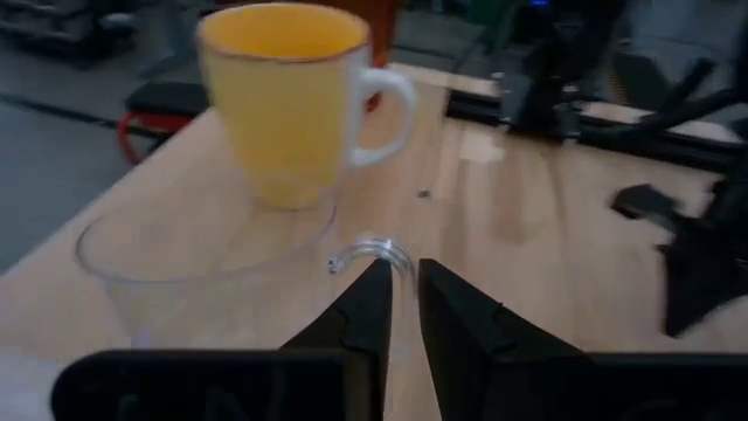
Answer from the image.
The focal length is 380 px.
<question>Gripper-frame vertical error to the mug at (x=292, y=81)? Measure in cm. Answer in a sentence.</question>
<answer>In the end effector's frame, the vertical correction needed to align with the mug at (x=292, y=81) is 5.4 cm up.</answer>
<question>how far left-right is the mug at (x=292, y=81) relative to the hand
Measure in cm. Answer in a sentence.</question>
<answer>In the left-right direction, the mug at (x=292, y=81) is displaced from the claw by 4.9 cm to the left.</answer>
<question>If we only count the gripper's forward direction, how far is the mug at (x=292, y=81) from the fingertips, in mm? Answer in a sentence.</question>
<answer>The axial distance from the jaws to the mug at (x=292, y=81) is 86 mm.</answer>
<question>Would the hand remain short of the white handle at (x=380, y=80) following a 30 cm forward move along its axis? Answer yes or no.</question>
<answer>No.</answer>
